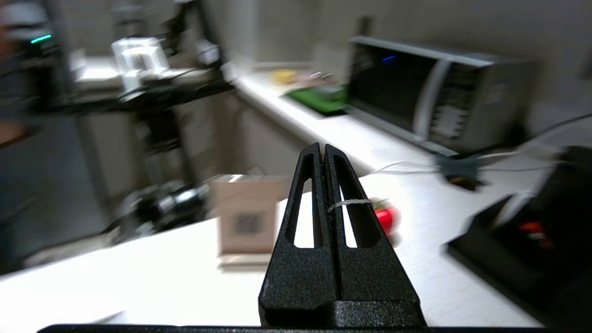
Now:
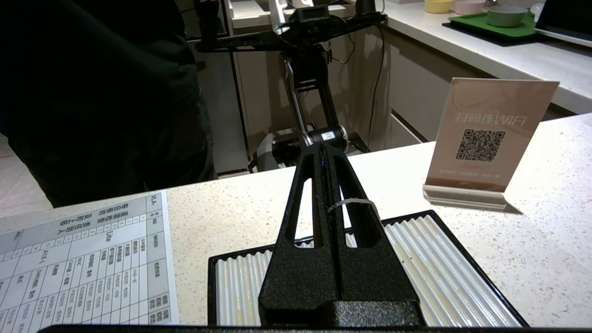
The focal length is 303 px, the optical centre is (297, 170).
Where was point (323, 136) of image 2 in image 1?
[183, 194]
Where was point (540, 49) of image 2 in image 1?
[347, 121]
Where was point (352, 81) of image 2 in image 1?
[218, 137]
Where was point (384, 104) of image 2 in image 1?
[246, 159]
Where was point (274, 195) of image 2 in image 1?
[67, 290]
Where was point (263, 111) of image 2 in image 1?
[125, 169]
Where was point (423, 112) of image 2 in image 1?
[275, 168]
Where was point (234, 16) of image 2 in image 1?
[82, 75]
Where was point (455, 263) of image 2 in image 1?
out of view
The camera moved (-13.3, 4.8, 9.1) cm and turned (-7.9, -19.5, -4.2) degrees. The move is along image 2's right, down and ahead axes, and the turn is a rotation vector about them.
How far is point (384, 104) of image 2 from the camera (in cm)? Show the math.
Match in image 1: (246, 159)
Lens distortion: small
Without the rotation = (246, 159) rotated by (7.9, 19.5, 4.2) degrees = (353, 116)
Disparity in x = 353 − 384 = -31 px
Pixels from centre = 353 − 297 = 56 px
Depth = (focal length × move right − pixels from centre × move ahead) / disparity = (303 × (-13.3) − 56 × 9.1) / (-31) = (-4029.9 − 509.6) / (-31) = -4539.5 / (-31) = 146.4 cm
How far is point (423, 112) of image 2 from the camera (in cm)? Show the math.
Match in image 1: (275, 168)
Lens distortion: small
Without the rotation = (275, 168) rotated by (7.9, 19.5, 4.2) degrees = (382, 127)
Disparity in x = 382 − 423 = -41 px
Pixels from centre = 382 − 297 = 85 px
Depth = (focal length × move right − pixels from centre × move ahead) / disparity = (303 × (-13.3) − 85 × 9.1) / (-41) = (-4029.9 − 773.5) / (-41) = -4803.4 / (-41) = 117.2 cm
